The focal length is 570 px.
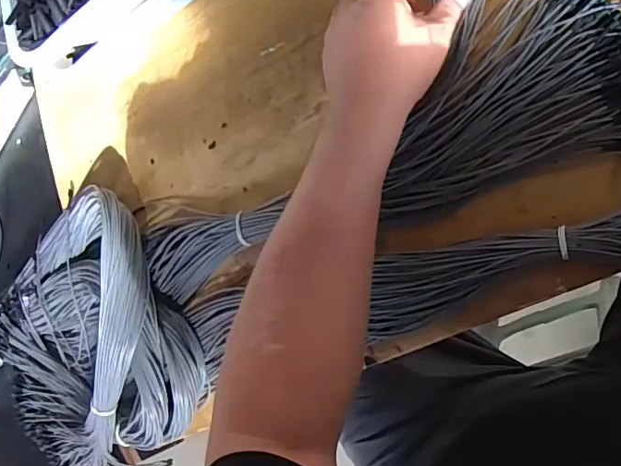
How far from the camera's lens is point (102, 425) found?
0.541 meters

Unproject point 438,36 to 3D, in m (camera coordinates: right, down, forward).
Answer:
(0.080, -0.137, 0.369)

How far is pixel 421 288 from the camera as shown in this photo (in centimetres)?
44.0

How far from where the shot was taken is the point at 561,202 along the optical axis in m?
0.412

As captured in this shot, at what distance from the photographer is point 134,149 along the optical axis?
22.62 inches

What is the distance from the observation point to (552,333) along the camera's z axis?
1.045 meters

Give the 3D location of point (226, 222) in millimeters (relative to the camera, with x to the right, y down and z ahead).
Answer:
(-76, -10, 509)

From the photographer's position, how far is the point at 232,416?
1.148 feet

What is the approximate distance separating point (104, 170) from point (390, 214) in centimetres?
32.7

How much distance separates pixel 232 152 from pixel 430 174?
18.9 centimetres

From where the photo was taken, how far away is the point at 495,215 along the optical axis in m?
0.434

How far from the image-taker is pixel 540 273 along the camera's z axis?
1.344 feet

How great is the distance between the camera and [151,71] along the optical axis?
558mm

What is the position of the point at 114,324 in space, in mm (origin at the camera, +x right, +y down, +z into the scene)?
(-183, 75, 495)
